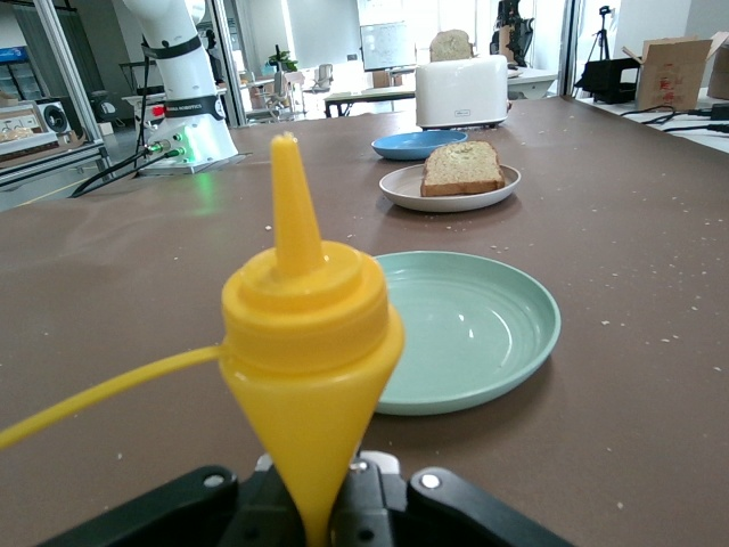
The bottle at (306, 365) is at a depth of 8 centimeters.
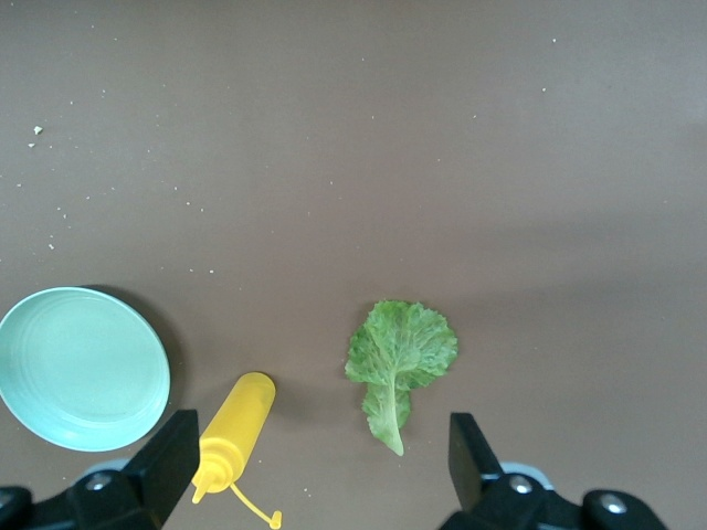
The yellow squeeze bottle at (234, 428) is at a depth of 38 centimeters.
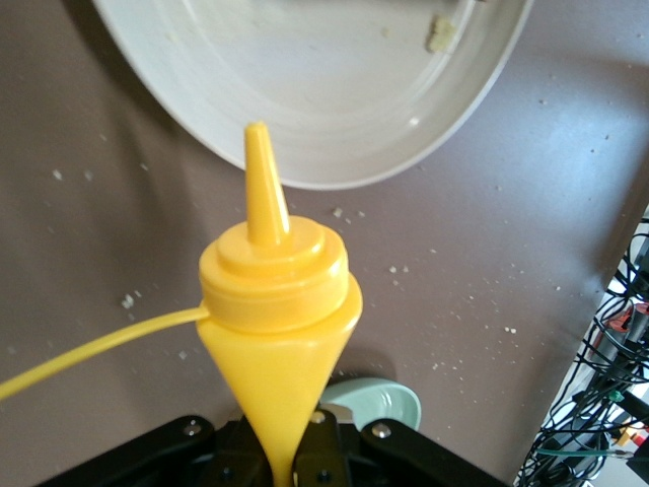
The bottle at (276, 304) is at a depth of 10 centimeters.
